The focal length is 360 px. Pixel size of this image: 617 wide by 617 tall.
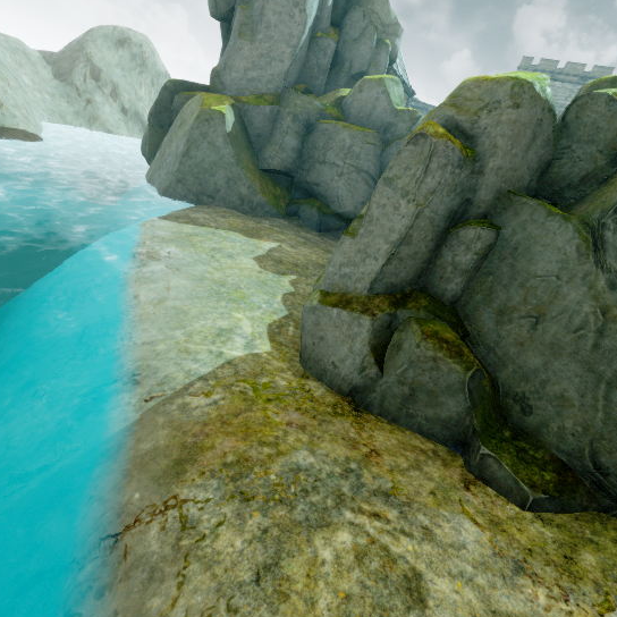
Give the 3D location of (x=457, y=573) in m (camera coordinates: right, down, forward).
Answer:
(1.47, 2.61, 3.82)

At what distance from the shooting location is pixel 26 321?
29.1 feet

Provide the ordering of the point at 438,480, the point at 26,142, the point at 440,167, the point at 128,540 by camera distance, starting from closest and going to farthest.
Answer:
1. the point at 128,540
2. the point at 438,480
3. the point at 440,167
4. the point at 26,142

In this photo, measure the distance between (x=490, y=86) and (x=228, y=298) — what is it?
7.16 m

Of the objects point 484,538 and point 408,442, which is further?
point 408,442

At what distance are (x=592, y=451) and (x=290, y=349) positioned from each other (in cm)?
512

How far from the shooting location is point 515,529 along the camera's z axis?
177 inches

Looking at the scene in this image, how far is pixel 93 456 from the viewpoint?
16.8 ft

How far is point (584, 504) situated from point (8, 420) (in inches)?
336

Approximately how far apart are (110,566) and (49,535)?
106 cm

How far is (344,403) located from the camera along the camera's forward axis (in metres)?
6.38

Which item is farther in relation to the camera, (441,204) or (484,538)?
(441,204)

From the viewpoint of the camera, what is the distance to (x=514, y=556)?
4.14 metres

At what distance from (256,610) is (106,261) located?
34.1 feet

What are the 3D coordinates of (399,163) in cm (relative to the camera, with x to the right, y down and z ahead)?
(154, -247, 607)

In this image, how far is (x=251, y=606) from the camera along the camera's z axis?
335 centimetres

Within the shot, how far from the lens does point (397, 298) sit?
21.4 feet

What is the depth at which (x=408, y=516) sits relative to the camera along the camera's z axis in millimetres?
4319

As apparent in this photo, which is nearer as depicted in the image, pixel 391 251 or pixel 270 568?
pixel 270 568

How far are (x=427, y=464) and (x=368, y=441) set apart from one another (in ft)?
2.76

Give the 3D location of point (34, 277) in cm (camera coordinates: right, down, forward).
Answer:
(-1416, -166, 1826)

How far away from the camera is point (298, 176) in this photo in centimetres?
2145

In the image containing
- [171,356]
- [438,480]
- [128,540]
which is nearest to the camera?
[128,540]
